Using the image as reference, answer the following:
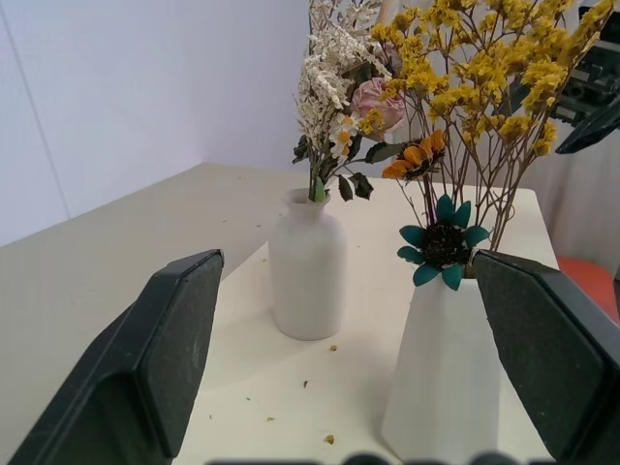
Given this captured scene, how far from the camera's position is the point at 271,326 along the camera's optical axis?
14.97 inches

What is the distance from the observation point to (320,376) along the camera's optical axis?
0.32m

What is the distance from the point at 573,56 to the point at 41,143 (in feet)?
2.25

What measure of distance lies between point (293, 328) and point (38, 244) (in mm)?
466

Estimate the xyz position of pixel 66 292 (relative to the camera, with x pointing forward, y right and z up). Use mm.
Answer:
(449, -290, -67)

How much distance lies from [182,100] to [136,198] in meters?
0.24

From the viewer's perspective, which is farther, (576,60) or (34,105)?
(34,105)

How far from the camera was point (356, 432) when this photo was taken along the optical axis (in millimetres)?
269

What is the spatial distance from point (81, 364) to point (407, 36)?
0.22 metres

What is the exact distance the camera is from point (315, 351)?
34.8 centimetres

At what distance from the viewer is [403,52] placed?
0.695 feet

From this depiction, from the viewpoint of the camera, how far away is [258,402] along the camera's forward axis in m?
0.30

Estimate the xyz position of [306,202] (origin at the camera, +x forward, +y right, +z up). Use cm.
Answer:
(34.1, -0.2, 3.0)

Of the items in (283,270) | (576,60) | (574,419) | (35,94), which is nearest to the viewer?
(574,419)

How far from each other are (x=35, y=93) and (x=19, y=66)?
1.54 inches

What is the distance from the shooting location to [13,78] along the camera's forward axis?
0.54 metres

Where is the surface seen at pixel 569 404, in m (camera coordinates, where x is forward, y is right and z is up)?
(0.066, 0.046, -0.030)

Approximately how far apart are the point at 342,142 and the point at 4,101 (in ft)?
1.76

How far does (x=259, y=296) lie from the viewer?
0.43 m

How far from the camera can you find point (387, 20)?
257mm

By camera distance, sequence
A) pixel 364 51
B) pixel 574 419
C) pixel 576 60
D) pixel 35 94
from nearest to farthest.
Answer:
pixel 574 419 < pixel 576 60 < pixel 364 51 < pixel 35 94

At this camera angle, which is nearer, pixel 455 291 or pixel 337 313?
pixel 455 291

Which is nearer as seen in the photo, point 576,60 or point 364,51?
point 576,60
